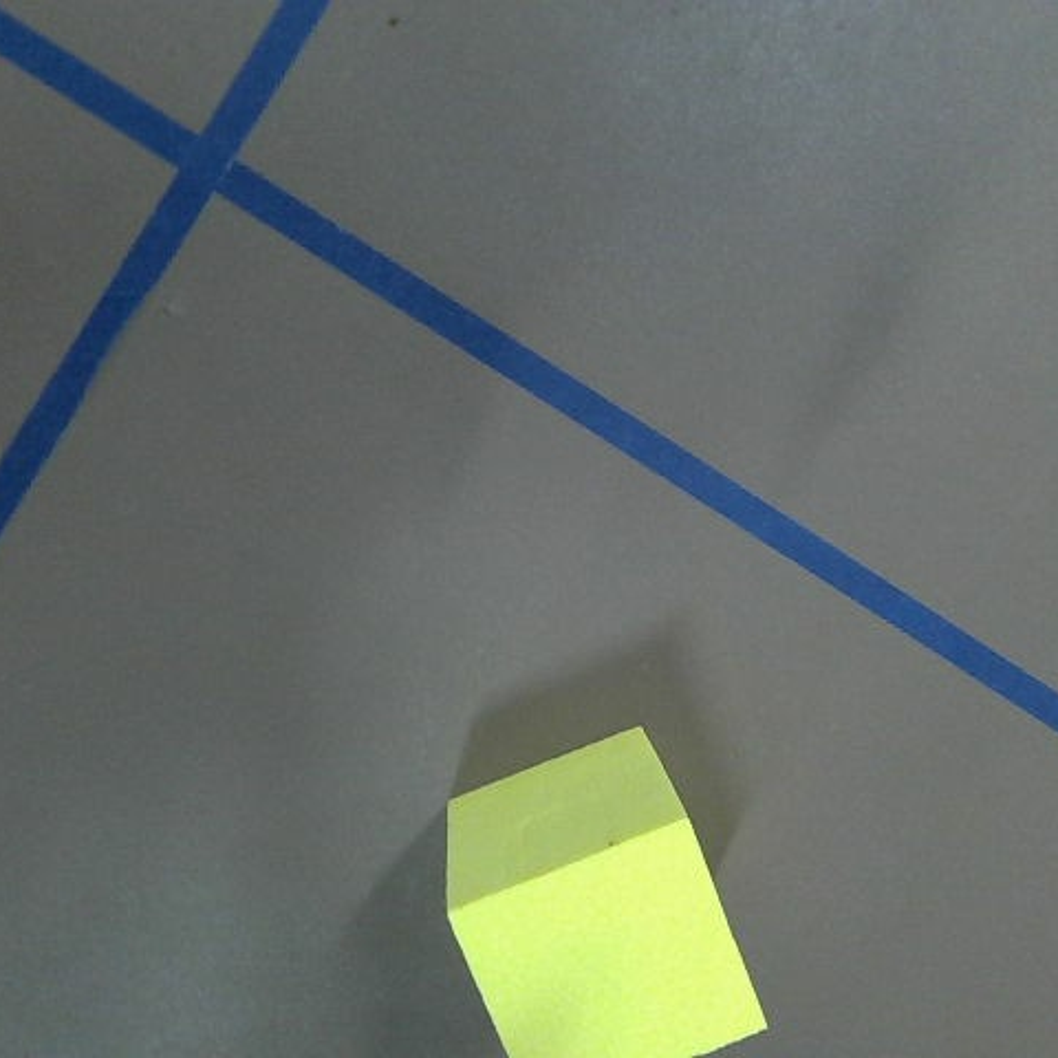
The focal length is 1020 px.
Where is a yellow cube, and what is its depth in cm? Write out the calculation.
Location: (587, 920)
Edge pixels: (470, 967), (709, 875)
Size in the image = √((709 - 470)² + (967 - 875)²) = 256 px
Actual size ≈ 6.0 cm
Distance = focal length · actual size / size in the image = 1020 · 6.0 / 256 = 23.9 cm
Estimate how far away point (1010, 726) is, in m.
0.311
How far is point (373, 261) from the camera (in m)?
0.270
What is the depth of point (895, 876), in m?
0.315
